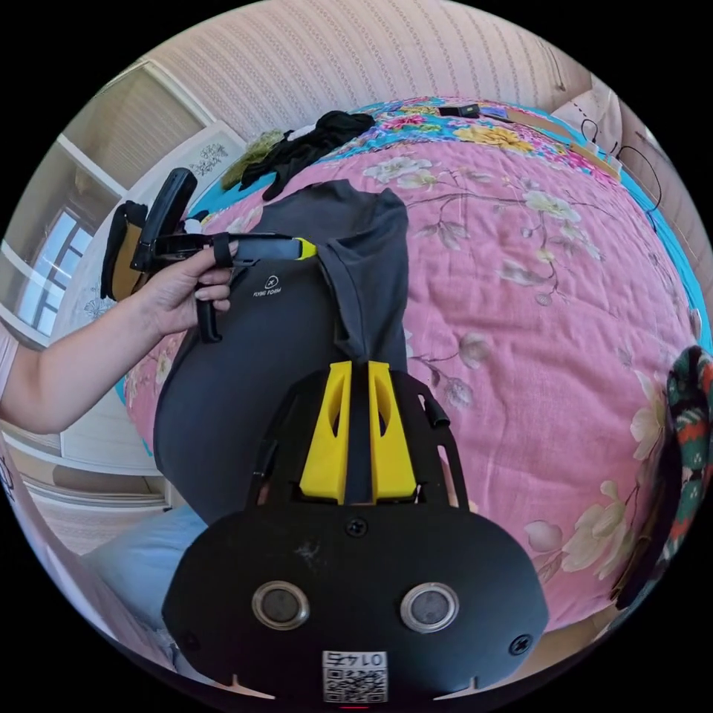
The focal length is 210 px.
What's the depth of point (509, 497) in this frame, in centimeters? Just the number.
11.2
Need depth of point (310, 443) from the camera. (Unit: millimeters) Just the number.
72
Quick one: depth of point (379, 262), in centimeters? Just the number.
19.6
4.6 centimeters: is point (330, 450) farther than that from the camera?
Yes.
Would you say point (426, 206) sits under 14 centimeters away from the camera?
No.
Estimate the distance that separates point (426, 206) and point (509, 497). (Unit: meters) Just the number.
0.324
